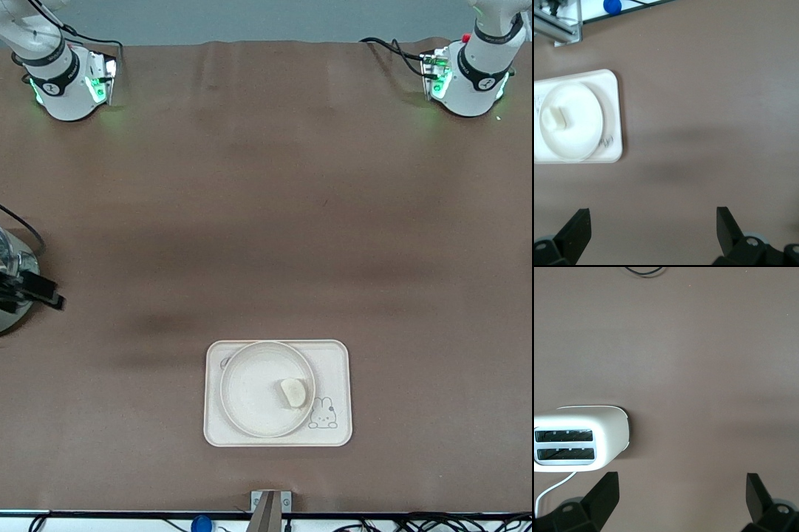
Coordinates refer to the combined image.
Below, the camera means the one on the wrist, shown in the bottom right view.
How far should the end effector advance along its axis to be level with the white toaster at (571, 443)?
32.4 cm
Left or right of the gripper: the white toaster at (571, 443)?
left
